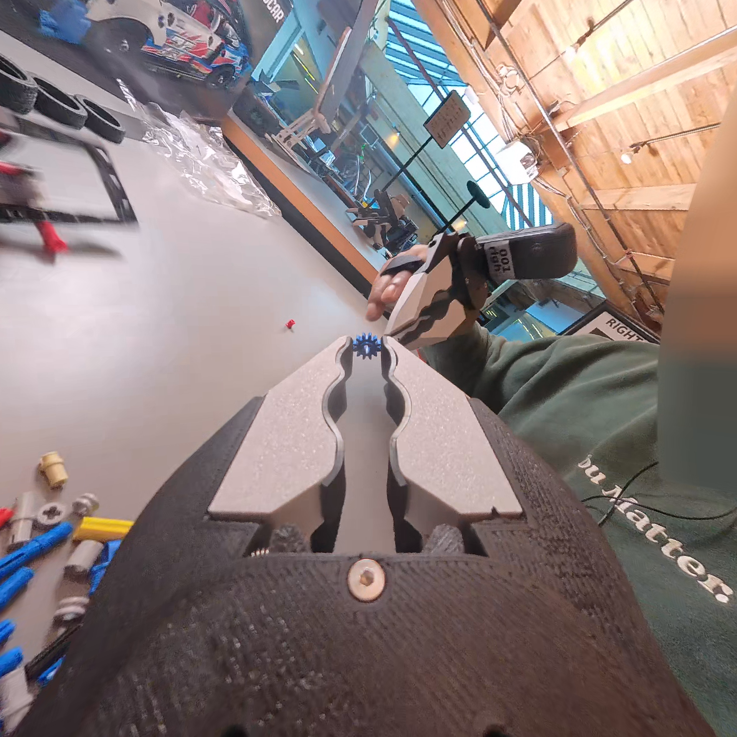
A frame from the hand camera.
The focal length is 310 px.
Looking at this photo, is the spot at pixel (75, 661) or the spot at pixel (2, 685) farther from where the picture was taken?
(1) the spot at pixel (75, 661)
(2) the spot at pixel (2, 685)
2
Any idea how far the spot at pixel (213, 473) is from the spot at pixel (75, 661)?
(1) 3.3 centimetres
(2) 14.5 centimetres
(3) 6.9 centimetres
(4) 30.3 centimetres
1
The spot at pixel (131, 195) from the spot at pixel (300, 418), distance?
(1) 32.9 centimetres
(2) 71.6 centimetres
1
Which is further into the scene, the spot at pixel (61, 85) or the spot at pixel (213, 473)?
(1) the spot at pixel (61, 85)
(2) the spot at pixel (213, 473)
1
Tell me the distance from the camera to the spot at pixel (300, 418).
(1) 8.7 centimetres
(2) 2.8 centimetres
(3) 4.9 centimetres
1
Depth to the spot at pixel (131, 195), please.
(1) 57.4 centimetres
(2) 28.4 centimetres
2
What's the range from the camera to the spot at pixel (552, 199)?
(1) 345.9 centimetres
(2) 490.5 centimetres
2
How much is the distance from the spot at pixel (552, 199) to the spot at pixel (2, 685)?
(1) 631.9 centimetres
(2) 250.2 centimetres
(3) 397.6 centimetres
1
